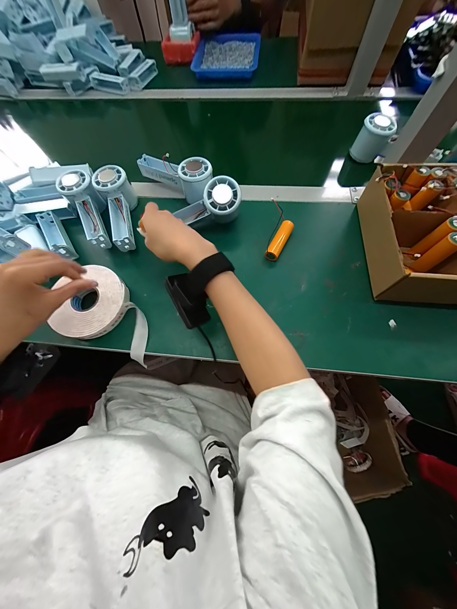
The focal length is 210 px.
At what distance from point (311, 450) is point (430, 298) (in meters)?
0.290

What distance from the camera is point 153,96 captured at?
0.578 m

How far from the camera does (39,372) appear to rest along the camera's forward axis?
263 millimetres

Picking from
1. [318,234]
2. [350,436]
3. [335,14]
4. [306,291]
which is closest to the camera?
[306,291]

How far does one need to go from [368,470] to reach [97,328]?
84.0 centimetres

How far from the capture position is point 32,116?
0.628 m

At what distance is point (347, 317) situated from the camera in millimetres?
309

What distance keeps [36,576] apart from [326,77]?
2.920 ft

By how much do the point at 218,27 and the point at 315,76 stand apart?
0.356m

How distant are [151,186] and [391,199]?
1.389ft

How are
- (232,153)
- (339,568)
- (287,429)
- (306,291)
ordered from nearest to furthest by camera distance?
1. (339,568)
2. (287,429)
3. (306,291)
4. (232,153)

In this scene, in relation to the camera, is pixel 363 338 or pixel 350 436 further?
pixel 350 436

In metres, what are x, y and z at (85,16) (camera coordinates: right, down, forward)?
(-0.426, -0.858, 0.627)

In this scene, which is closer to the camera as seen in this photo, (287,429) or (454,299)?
(287,429)

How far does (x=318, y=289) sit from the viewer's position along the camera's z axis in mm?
328

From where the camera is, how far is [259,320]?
240 millimetres

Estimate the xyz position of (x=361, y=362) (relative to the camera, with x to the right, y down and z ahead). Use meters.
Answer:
(0.179, 0.079, 0.285)

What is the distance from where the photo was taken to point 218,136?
0.927m

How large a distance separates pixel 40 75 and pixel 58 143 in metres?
0.191

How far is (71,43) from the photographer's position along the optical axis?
1.813 feet

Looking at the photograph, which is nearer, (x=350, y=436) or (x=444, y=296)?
(x=444, y=296)

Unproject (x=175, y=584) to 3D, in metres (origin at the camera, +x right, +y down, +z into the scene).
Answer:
(-0.029, 0.151, 0.114)

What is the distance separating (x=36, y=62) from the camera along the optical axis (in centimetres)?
56.6
